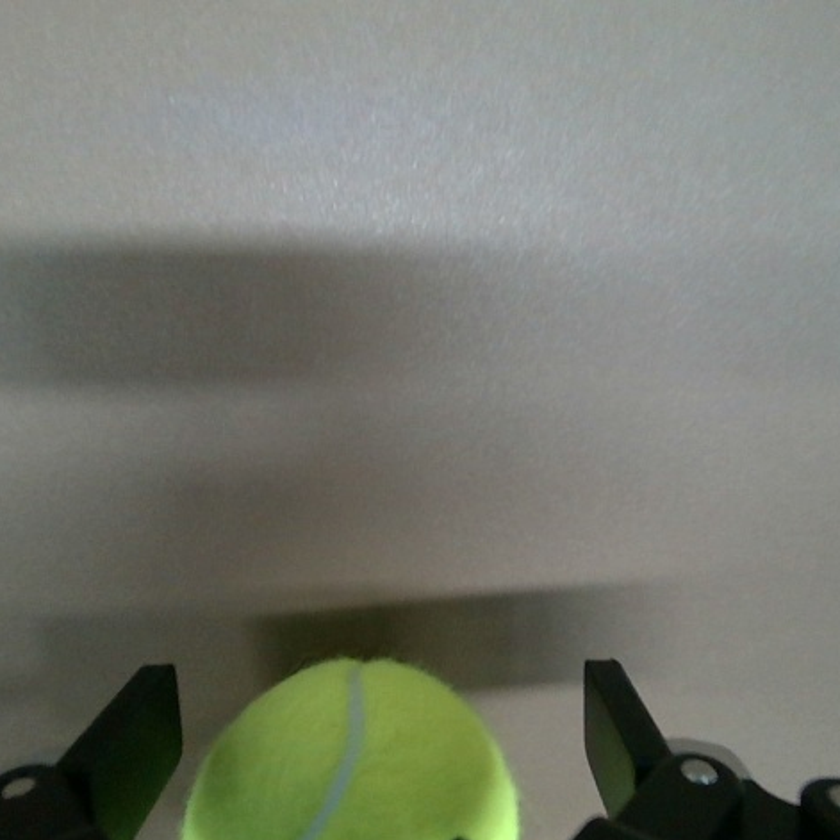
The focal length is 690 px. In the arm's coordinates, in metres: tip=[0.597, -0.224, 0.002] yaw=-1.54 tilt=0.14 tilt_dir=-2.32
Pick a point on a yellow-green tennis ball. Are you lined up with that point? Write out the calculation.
Yellow-green tennis ball: pixel (359, 758)
Where the gripper would land: (383, 682)
Error right in the image: about -0.006 m
Error up in the image: about 0.010 m (measured in the arm's xy plane; from this camera angle, the point appears below the landing spot)
Image right, in the arm's axes = (cos(yaw), sin(yaw)) = (cos(-1.54), sin(-1.54)) = (0.031, -1.000)
Image up, in the arm's axes = (-sin(yaw), cos(yaw)) = (1.000, 0.031)
Move = error right * image right + error up * image up = -0.006 * (0.031, -1.000) + 0.010 * (1.000, 0.031) = (0.010, 0.006) m
New position = tip + move = (0.597, -0.224) + (0.010, 0.006) = (0.607, -0.218) m
Distance to move = sqrt(0.010^2 + 0.006^2) = 0.012 m
Lined up (within 0.02 m)? 0.012 < 0.02, so yes
